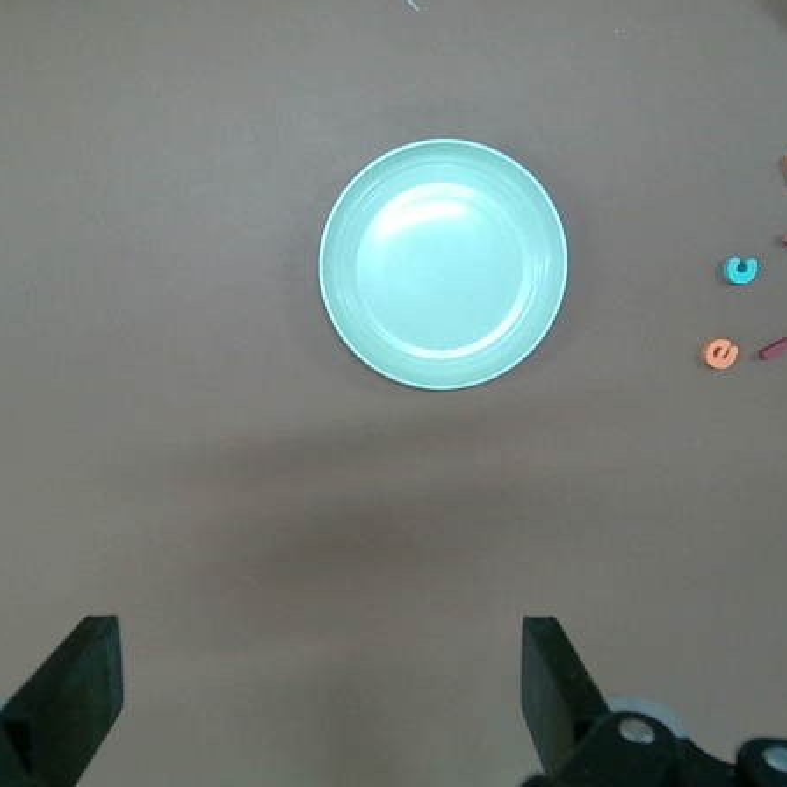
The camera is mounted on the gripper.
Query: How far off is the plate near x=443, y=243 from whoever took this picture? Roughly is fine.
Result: 56 cm.
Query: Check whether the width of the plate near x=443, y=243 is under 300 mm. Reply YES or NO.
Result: YES
